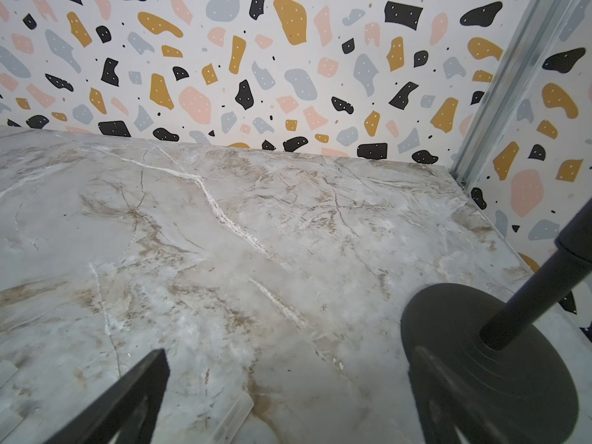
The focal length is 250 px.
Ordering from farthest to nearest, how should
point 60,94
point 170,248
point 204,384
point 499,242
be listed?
point 60,94, point 499,242, point 170,248, point 204,384

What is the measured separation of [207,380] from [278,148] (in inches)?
15.30

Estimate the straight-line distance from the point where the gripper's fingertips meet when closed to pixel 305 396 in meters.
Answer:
0.101

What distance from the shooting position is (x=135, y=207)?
0.310 metres

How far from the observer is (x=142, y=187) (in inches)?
13.51

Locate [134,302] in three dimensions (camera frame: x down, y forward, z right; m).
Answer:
(0.065, 0.214, -0.141)

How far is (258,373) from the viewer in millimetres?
182

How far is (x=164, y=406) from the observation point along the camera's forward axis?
16.2 cm

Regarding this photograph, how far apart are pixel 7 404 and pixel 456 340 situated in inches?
12.32

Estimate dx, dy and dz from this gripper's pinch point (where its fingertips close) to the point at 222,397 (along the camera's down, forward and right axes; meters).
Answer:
(0.061, 0.073, -0.048)

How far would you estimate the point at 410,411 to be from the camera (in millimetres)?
172

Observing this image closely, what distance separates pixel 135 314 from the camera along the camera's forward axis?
0.207 metres

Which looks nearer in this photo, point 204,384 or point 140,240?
point 204,384

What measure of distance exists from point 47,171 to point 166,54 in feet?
0.799

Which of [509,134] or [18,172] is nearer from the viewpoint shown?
[18,172]

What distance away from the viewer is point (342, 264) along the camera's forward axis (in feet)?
0.873

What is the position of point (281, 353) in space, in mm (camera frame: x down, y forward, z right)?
(95, 193, -12)

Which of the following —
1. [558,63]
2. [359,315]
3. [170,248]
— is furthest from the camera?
[558,63]

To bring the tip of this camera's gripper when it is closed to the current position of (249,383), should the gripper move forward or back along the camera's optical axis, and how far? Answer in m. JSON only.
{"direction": "forward", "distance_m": 0.081}

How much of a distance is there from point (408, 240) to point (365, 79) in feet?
0.860

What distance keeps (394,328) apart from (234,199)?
0.777 ft

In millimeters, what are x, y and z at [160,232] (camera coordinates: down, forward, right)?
(11, 280, -155)

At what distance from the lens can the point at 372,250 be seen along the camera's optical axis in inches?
11.20

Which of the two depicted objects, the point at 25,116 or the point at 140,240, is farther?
the point at 25,116

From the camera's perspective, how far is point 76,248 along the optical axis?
254 mm

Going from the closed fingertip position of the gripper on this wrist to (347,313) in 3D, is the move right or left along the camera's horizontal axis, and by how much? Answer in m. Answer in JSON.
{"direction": "right", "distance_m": 0.048}
